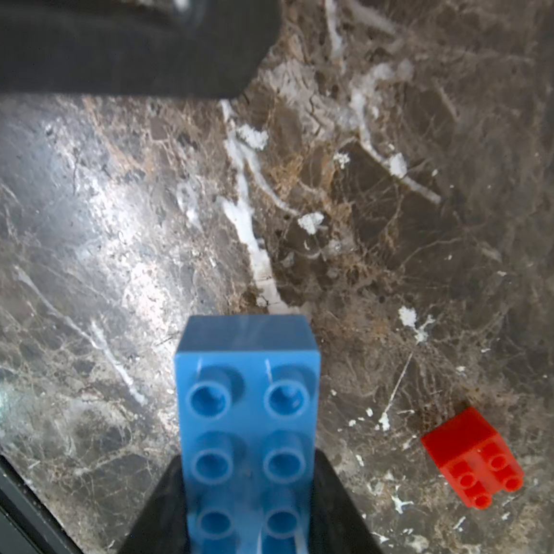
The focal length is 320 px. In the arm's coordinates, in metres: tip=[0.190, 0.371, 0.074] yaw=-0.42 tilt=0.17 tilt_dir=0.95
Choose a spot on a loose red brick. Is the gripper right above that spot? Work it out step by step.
Loose red brick: pixel (472, 460)
Where the gripper would land: (250, 471)
Offset right in the picture ≈ 0.108 m
Offset up in the picture ≈ -0.044 m, ignoring height (the point only appears above the landing spot because of the viewpoint)
Picture right, in the arm's axes = (cos(yaw), sin(yaw)) = (cos(-0.42), sin(-0.42)) = (0.913, -0.408)
Picture up, in the arm's axes = (-sin(yaw), cos(yaw)) = (0.408, 0.913)
Move = offset right × picture right + offset up × picture up = 0.108 × (0.913, -0.408) + (-0.044) × (0.408, 0.913) = (0.081, -0.084) m
New position = tip + move = (0.190, 0.371) + (0.081, -0.084) = (0.271, 0.287) m
Distance to move = √(0.081² + (-0.084)²) = 0.117 m
Lined up (within 0.02 m)? 0.117 ≥ 0.02, so no
